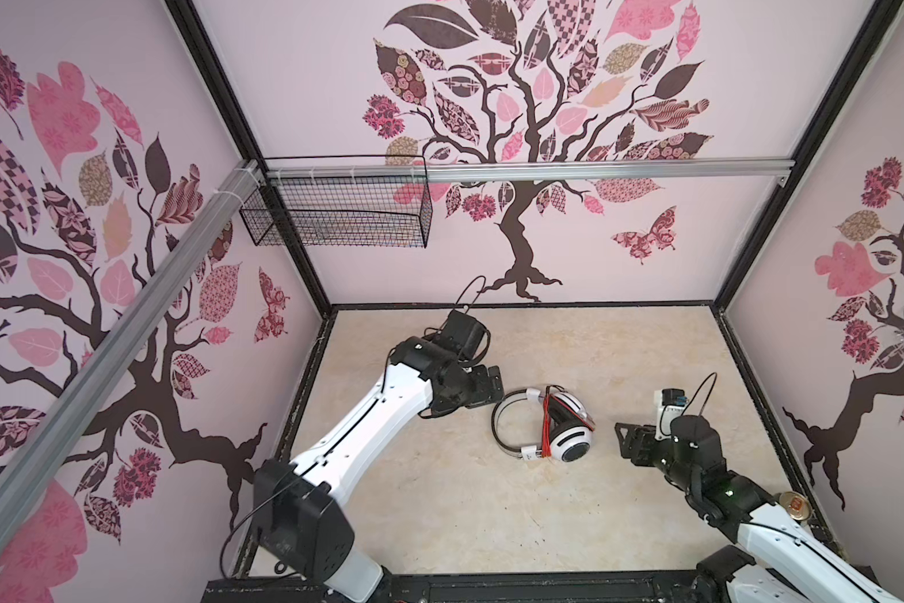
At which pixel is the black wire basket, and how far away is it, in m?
(321, 214), 1.227 m
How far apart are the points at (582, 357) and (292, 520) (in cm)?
81.3
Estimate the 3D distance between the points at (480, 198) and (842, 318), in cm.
82.2
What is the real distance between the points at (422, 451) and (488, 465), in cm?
15.3
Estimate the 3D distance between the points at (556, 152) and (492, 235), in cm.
26.5
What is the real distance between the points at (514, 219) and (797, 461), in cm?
89.3
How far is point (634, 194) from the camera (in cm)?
102.3
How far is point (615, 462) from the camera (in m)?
0.933
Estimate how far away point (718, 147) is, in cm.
93.4
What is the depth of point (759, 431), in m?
0.989
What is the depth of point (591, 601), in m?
0.773
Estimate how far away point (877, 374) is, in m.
0.765
